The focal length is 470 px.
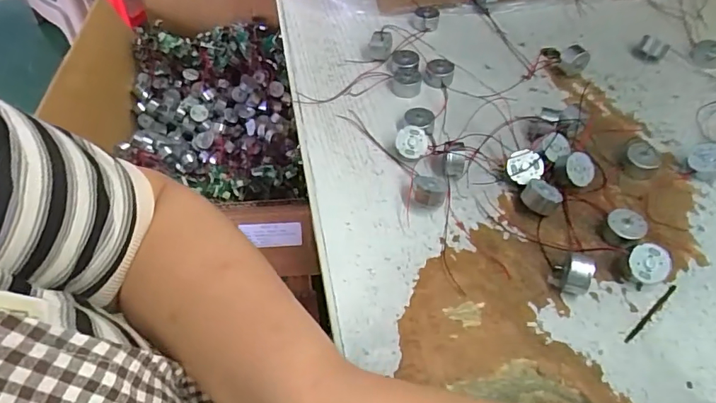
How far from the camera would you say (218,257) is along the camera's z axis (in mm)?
251

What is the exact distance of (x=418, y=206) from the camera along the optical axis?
32.2 centimetres

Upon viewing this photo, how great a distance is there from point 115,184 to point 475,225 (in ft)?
0.724

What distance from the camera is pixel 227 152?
65.2cm

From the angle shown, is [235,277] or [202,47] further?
[202,47]

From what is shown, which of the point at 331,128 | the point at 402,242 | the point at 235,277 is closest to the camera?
the point at 235,277

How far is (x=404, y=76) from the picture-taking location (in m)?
0.395

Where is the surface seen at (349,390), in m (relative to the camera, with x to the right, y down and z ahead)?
(-0.003, 0.067, 0.167)

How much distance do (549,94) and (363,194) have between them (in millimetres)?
187

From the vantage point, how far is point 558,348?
0.264 meters

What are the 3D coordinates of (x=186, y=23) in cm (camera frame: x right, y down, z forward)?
(-28.3, -29.4, 77.8)

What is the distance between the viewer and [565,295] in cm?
28.1

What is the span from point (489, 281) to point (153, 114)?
0.590 metres

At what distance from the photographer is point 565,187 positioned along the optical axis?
329 millimetres

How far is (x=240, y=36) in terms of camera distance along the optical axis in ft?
2.440

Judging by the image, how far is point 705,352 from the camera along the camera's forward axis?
26.0 centimetres

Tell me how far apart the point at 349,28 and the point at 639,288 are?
33.2 centimetres

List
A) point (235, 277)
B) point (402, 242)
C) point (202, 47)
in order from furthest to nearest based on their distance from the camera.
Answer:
point (202, 47) > point (402, 242) > point (235, 277)

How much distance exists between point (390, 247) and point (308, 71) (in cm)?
19.5

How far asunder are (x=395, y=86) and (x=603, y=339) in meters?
0.241

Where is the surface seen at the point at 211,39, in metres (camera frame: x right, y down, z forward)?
(-0.226, -0.250, 0.729)

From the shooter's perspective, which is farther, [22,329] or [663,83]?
[663,83]

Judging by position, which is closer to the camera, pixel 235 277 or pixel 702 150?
pixel 235 277
